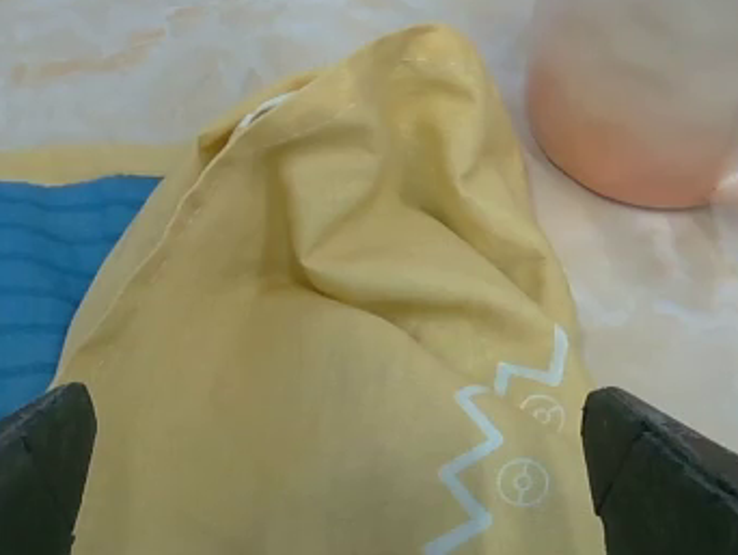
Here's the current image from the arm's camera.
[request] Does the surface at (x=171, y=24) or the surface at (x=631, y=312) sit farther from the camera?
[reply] the surface at (x=171, y=24)
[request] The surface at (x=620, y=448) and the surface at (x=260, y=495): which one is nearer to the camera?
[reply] the surface at (x=620, y=448)
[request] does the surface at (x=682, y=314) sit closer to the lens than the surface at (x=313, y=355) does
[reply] no
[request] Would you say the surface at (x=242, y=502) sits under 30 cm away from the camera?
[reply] yes
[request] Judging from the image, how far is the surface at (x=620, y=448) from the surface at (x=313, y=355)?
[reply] about 8.9 cm
